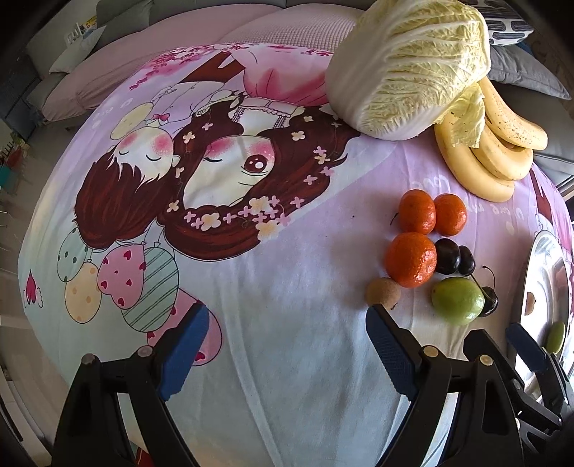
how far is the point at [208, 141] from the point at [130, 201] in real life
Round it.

Roughly 0.10 m

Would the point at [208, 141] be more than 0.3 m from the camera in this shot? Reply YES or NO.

NO

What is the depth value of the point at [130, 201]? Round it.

Roughly 0.18 m

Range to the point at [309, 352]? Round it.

Roughly 0.14 m

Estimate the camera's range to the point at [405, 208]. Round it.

Roughly 0.15 m

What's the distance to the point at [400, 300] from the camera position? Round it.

Roughly 0.15 m

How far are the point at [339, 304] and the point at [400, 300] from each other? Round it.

Roughly 0.05 m

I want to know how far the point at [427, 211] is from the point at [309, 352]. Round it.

Roughly 0.14 m

